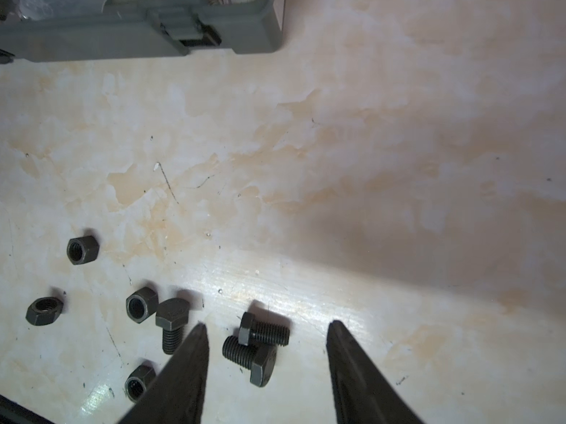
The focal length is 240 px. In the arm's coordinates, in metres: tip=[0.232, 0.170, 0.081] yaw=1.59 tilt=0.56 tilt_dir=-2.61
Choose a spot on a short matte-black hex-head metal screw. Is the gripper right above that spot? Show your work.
Short matte-black hex-head metal screw: at (256, 331)
Spot straight below the gripper: (297, 278)
Offset right in the image ≈ -0.025 m
Offset up in the image ≈ -0.031 m
Image right, in the arm's axes = (cos(yaw), sin(yaw)) = (cos(1.59), sin(1.59)) = (-0.019, 1.000)
Image up, in the arm's axes = (-sin(yaw), cos(yaw)) = (-1.000, -0.019)
Move = offset right * image right + offset up * image up = -0.025 * (-0.019, 1.000) + (-0.031) * (-1.000, -0.019) = (0.031, -0.024) m
Target = tip + move = (0.232, 0.170) + (0.031, -0.024) = (0.263, 0.146) m
Distance to move = sqrt(0.031^2 + (-0.024)^2) = 0.039 m
Lined up (within 0.02 m)? 0.039 >= 0.02, so no
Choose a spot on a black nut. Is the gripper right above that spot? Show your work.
Black nut: at (43, 311)
Spot straight below the gripper: (297, 278)
Offset right in the image ≈ -0.211 m
Offset up in the image ≈ -0.039 m
Image right, in the arm's axes = (cos(yaw), sin(yaw)) = (cos(1.59), sin(1.59)) = (-0.019, 1.000)
Image up, in the arm's axes = (-sin(yaw), cos(yaw)) = (-1.000, -0.019)
Move = offset right * image right + offset up * image up = -0.211 * (-0.019, 1.000) + (-0.039) * (-1.000, -0.019) = (0.043, -0.210) m
Target = tip + move = (0.232, 0.170) + (0.043, -0.210) = (0.275, -0.040) m
Distance to move = sqrt(0.043^2 + (-0.210)^2) = 0.214 m
Lined up (within 0.02 m)? 0.214 >= 0.02, so no
